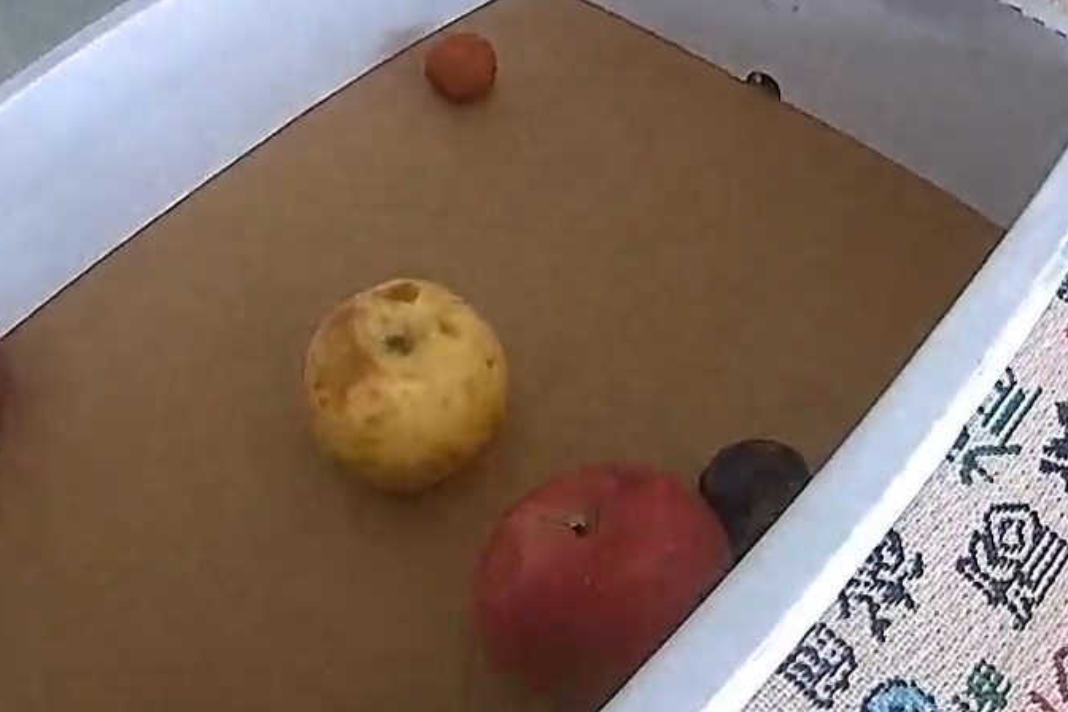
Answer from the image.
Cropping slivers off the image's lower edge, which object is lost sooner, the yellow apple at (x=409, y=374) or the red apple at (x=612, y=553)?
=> the red apple
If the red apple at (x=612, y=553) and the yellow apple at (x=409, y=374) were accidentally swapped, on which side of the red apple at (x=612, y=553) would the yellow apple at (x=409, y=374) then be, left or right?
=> right
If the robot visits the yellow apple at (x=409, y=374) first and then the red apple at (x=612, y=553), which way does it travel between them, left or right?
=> right
